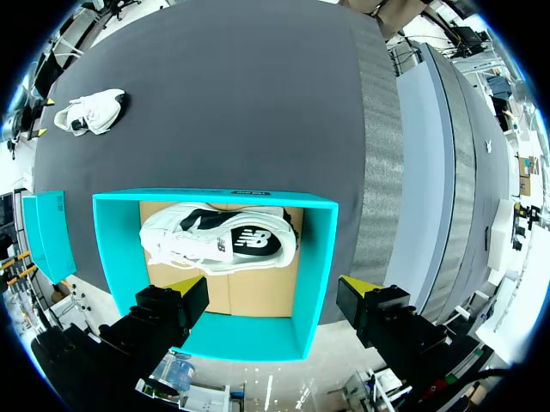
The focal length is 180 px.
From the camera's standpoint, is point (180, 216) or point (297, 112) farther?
point (297, 112)

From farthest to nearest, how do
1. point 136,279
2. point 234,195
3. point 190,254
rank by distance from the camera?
point 136,279, point 190,254, point 234,195

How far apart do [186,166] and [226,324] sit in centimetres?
34.6

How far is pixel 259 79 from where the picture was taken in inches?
11.83

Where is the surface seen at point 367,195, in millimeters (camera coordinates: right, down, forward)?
(202, -32, 355)

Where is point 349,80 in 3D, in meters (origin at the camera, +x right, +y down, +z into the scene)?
(0.172, -0.297, 0.309)

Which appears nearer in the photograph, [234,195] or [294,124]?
[234,195]

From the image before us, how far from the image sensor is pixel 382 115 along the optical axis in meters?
0.33

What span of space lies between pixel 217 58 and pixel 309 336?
57.5cm

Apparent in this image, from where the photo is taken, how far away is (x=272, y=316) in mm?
377

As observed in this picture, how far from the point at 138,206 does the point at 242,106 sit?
30.5 centimetres

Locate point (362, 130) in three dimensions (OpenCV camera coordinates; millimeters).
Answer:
(190, -173, 330)

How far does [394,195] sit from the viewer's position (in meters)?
0.36

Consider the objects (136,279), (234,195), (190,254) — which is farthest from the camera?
(136,279)

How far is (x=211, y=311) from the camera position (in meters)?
0.37

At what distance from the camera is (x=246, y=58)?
0.946ft

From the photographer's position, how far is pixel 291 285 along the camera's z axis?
1.211 feet

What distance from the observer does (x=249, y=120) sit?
12.38 inches

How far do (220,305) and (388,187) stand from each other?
473 mm

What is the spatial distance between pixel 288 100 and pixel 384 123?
0.23m

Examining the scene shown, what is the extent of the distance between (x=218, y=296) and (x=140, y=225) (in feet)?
0.79

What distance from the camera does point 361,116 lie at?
32.5cm

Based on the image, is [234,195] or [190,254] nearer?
[234,195]
